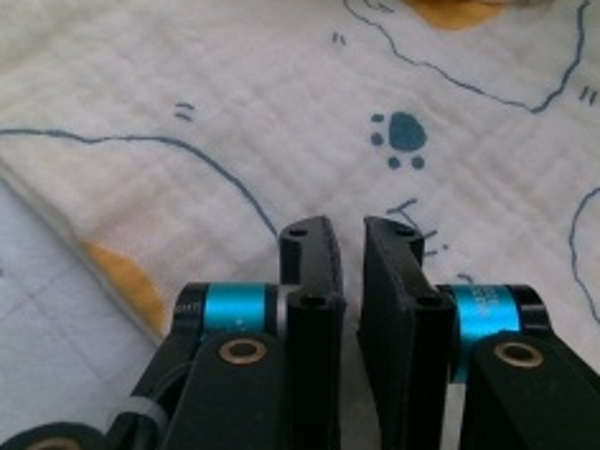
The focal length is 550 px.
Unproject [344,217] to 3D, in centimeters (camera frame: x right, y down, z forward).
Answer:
(1.0, -0.2, 12.6)

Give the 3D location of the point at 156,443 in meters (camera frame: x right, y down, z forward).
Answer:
(-0.016, 0.024, 0.060)

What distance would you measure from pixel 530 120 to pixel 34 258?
5.03 inches

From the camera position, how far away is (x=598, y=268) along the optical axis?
5.18 inches

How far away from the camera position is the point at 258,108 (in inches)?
5.39

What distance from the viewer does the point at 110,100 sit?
0.13m

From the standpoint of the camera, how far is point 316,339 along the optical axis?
74mm

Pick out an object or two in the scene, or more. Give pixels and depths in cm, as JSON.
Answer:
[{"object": "cloth", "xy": [517, 97], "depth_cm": 15.4}]

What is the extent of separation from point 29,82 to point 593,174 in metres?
0.14

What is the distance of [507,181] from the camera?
0.457ft

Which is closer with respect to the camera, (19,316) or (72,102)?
(19,316)

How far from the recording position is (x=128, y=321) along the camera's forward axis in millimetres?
106

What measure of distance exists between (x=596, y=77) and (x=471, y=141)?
0.172ft

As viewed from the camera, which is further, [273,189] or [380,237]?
[273,189]

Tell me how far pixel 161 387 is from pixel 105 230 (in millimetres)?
57

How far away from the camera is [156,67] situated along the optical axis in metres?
0.14

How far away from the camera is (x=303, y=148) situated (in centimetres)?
13.3

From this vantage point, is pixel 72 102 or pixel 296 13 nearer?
pixel 72 102
